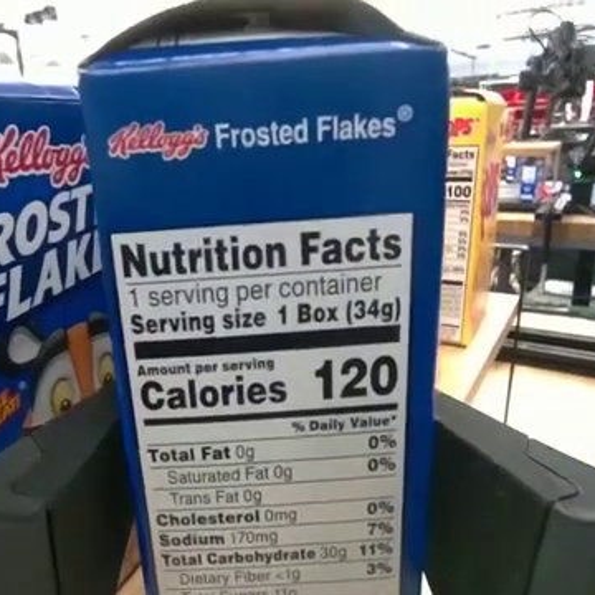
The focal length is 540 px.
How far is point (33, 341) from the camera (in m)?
0.10
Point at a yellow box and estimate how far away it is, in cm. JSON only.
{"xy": [475, 123], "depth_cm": 24.1}
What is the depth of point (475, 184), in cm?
25.0
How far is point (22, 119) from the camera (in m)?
0.10
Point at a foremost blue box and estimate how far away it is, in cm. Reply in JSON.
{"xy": [266, 104], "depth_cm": 5.6}
